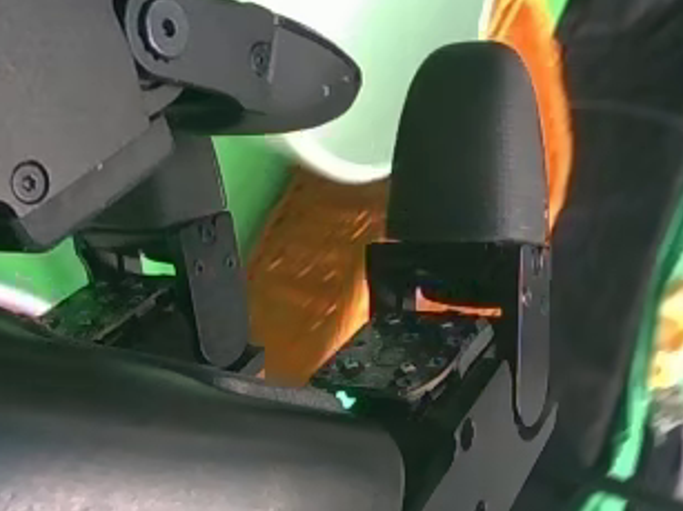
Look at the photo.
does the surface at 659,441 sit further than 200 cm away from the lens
No
